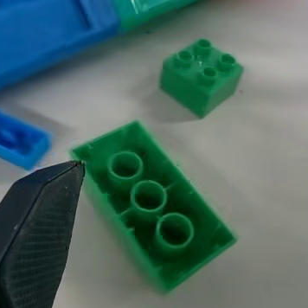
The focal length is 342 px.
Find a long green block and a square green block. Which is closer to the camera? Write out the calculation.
Long green block: at (153, 203), depth ~ 13.6 cm
Square green block: at (201, 74), depth ~ 17.6 cm
Depths: 13.6 < 17.6
Answer: long green block
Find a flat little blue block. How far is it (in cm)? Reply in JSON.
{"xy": [6, 134], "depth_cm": 15.3}
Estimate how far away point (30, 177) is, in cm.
8.1
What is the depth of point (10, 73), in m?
0.14
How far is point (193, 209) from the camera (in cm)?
13.1
